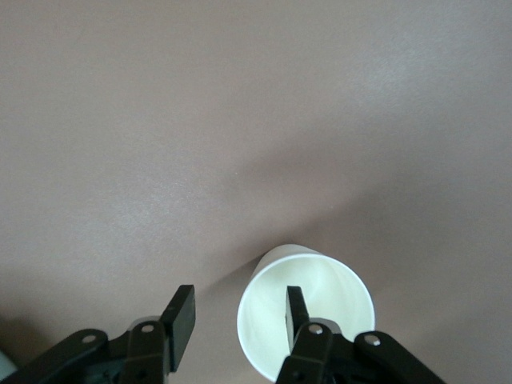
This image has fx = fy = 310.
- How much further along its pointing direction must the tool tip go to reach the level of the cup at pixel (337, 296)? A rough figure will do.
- Approx. 6cm.
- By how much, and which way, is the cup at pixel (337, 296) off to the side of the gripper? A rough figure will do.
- Should be 7cm right.
